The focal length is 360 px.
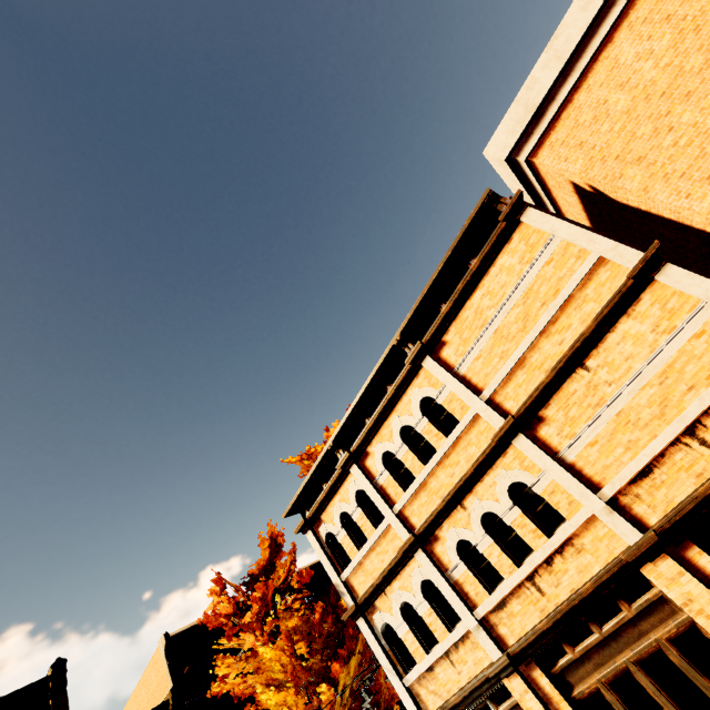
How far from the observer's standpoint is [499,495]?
7.81m

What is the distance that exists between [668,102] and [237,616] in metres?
16.5

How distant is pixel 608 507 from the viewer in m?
6.43

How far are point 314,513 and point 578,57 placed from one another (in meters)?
13.4

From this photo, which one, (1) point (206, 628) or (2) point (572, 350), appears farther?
(1) point (206, 628)

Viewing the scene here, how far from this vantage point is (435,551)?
28.6 ft

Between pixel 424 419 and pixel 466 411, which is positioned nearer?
pixel 466 411

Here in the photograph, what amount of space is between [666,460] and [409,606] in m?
6.90

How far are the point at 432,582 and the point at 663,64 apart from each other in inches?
469

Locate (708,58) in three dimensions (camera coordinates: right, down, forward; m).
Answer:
(6.12, -5.14, 6.14)

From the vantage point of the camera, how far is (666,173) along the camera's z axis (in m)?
6.40

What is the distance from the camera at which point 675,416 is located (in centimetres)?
605

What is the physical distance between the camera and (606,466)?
6625mm

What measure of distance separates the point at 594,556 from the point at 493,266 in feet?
20.3

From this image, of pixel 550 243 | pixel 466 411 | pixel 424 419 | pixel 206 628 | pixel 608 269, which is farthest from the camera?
pixel 206 628

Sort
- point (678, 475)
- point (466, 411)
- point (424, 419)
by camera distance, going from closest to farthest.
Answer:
1. point (678, 475)
2. point (466, 411)
3. point (424, 419)

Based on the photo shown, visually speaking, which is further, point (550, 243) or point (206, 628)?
point (206, 628)

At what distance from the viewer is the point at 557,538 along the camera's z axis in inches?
275

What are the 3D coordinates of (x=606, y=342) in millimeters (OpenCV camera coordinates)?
(4789, -243, 6766)

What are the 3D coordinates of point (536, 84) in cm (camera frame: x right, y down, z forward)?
(396, -589, 775)

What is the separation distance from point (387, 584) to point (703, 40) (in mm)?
13191

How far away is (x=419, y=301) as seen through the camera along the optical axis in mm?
9055

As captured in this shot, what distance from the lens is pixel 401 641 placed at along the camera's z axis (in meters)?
9.34
